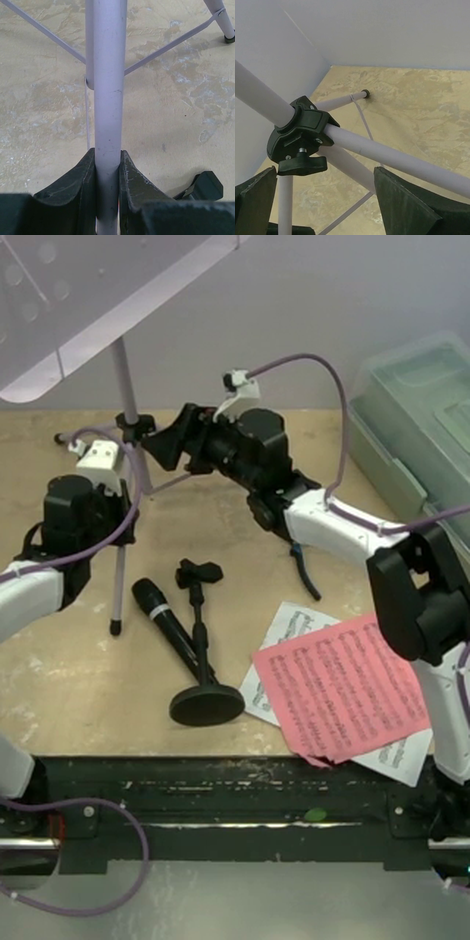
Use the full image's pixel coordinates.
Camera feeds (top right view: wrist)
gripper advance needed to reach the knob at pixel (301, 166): 0.007 m
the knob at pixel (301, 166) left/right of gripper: left
